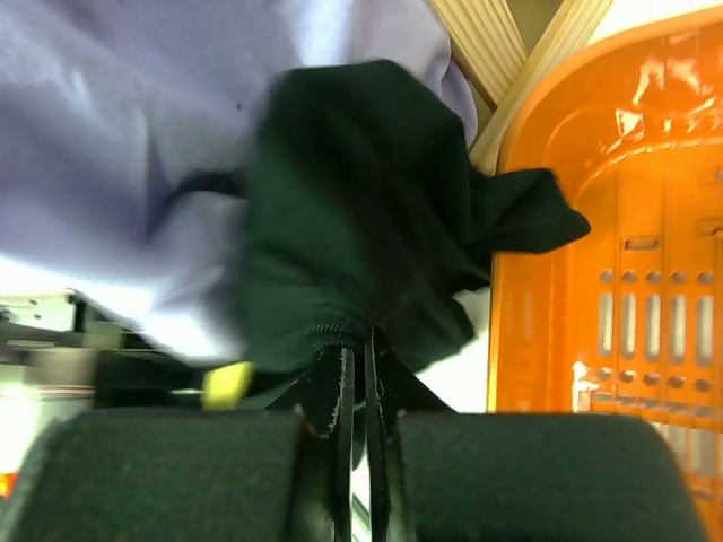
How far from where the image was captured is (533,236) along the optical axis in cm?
25.1

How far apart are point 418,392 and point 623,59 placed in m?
0.232

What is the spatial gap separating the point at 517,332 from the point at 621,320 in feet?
0.328

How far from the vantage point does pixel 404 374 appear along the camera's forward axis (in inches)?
3.84

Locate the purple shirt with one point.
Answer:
(136, 136)

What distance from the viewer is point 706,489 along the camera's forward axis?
30 millimetres

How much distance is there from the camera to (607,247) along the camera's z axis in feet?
1.060

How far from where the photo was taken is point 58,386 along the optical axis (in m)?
0.232

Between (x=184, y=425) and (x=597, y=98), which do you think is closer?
(x=184, y=425)

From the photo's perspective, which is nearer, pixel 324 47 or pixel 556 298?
pixel 324 47

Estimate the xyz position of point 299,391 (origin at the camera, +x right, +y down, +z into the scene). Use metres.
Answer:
(-0.013, 0.023, 0.088)

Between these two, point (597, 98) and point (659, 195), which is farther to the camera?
point (659, 195)

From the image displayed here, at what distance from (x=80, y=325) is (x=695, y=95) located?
2.160 ft

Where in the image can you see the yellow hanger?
[228, 384]

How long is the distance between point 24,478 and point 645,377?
1.154ft

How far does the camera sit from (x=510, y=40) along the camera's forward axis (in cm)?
33.7

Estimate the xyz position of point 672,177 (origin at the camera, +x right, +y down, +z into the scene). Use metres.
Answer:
(0.214, -0.068, 0.306)

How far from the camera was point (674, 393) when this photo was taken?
0.958 feet

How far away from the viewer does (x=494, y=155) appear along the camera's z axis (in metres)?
0.390
